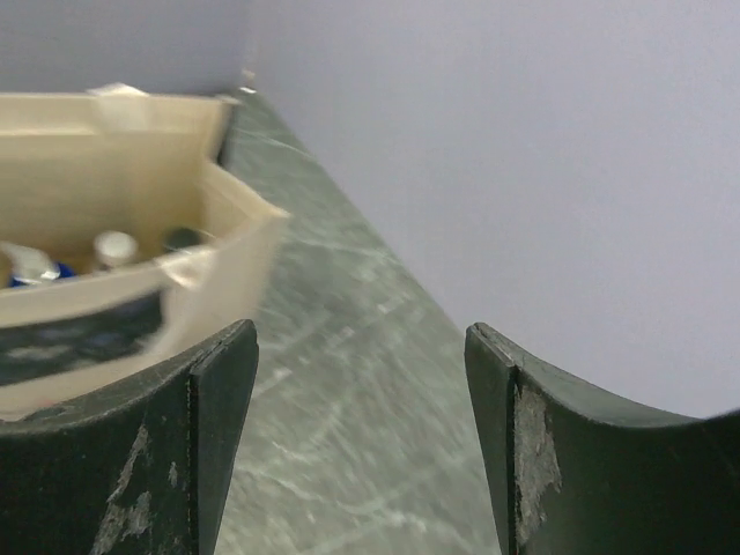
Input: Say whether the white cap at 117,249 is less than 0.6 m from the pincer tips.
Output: yes
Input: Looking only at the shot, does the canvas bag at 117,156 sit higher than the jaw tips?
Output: yes
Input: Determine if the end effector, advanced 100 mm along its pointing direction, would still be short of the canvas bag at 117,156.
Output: yes
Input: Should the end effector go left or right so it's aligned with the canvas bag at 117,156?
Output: left
